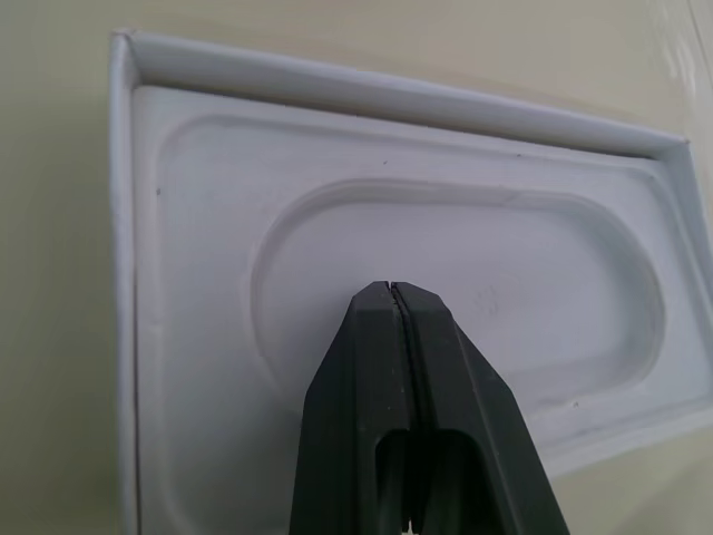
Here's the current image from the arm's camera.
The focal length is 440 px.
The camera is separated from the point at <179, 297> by 8.2 cm.
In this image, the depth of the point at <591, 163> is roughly 14.1 cm.
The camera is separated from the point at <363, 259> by 10.3 cm.
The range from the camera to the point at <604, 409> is 12.1 cm.
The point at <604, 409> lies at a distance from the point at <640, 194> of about 7.3 cm.
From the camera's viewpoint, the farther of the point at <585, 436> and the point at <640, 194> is the point at <640, 194>.
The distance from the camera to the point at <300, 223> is 9.8 cm.
